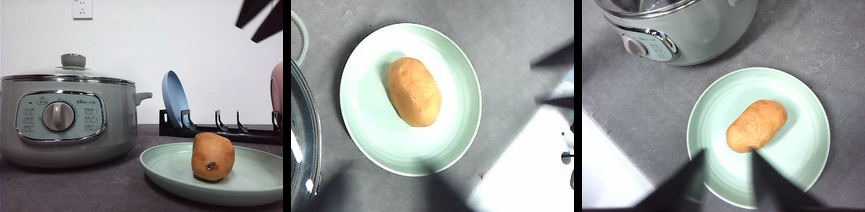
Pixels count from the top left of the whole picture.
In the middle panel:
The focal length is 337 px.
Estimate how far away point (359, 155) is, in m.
0.433
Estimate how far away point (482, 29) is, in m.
0.532
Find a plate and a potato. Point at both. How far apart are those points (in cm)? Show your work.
Plate: pixel (367, 123), depth ≈ 44.1 cm
Potato: pixel (414, 91), depth ≈ 41.5 cm
Offset across the image ≈ 7.4 cm
Depth offset = 44.1 - 41.5 = 2.6 cm
Distance = √(offset across the image² + depth offset²) = √(7.4² + 2.6²) = 7.8 cm
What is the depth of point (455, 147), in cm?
46.4
